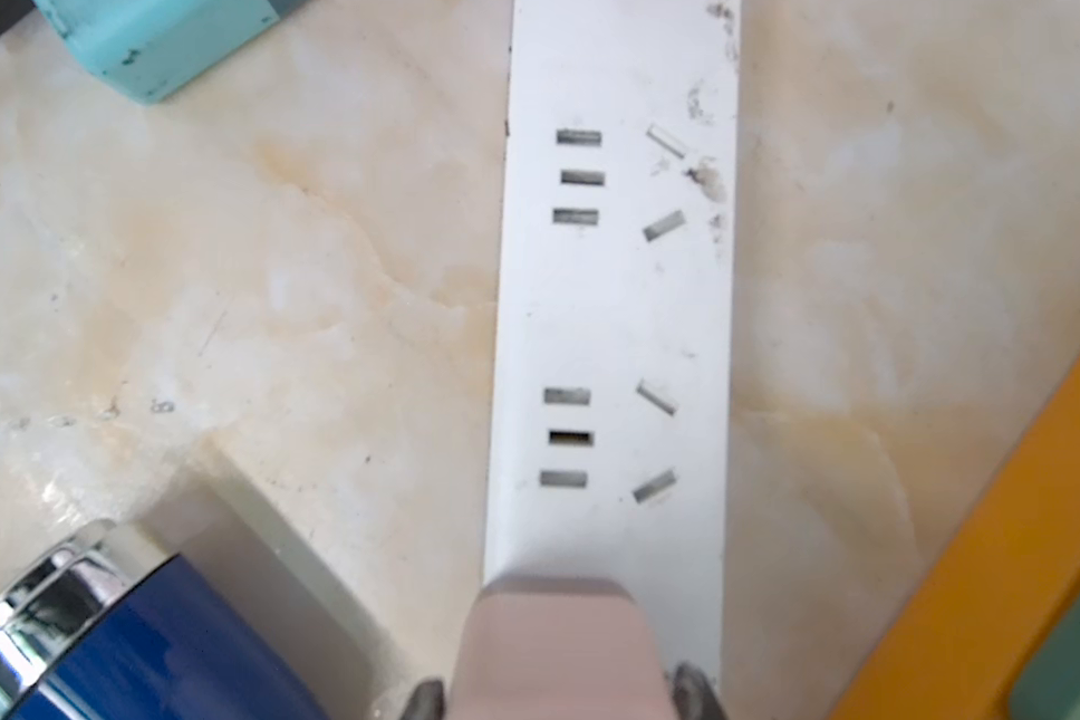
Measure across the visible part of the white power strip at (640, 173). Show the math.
Real size ≈ 4.0 cm
Edge pixels: (506, 169), (735, 176)
Size in the image = √((735 - 506)² + (176 - 169)²) = 229 px
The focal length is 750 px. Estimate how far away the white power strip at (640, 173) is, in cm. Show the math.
Distance = focal length · real size / size in the image = 750 · 4.0 / 229 = 13.1 cm
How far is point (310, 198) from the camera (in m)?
0.150
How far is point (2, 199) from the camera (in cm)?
14.7
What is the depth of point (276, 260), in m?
0.149
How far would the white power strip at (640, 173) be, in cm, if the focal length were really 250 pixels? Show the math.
Distance = focal length · real size / size in the image = 250 · 4.0 / 229 = 4.4 cm
